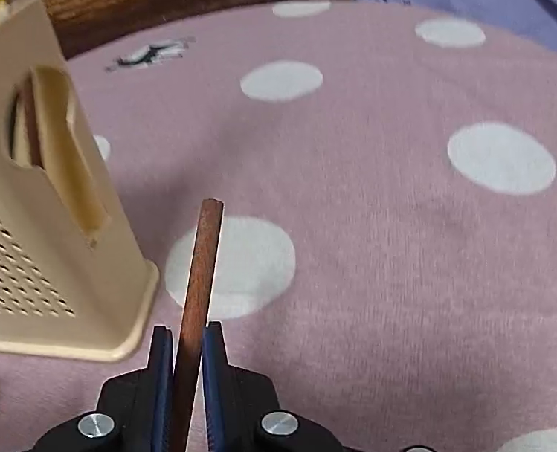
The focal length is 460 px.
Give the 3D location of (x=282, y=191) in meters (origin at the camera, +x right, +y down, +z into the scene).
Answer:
(0.003, -0.020, 0.270)

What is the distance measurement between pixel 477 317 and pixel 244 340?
0.106 m

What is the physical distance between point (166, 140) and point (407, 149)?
0.178m

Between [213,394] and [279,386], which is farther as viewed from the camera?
[279,386]

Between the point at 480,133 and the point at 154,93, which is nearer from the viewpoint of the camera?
the point at 480,133

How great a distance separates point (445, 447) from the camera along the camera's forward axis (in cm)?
15.0

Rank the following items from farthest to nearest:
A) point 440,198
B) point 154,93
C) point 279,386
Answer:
point 154,93 > point 440,198 > point 279,386

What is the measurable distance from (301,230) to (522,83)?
22.9cm

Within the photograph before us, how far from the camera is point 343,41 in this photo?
0.416 m

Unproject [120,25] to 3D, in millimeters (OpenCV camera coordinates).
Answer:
(-229, -307, 617)

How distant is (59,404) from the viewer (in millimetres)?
185

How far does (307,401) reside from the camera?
0.174 metres

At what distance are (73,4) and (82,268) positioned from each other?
62.9 cm

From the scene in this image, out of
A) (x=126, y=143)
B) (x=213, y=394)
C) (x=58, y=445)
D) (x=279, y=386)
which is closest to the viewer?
(x=58, y=445)

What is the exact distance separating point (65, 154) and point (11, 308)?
0.078 meters

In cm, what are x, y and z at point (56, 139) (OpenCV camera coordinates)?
(-8.4, -3.4, 15.8)

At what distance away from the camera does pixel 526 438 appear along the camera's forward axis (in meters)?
0.144

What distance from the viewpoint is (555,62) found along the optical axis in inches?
13.17

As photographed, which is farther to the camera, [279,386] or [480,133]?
[480,133]

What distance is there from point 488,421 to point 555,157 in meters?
0.178

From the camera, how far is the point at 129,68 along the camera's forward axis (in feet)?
1.550

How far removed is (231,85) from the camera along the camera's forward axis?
0.386m

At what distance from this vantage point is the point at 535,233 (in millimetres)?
214
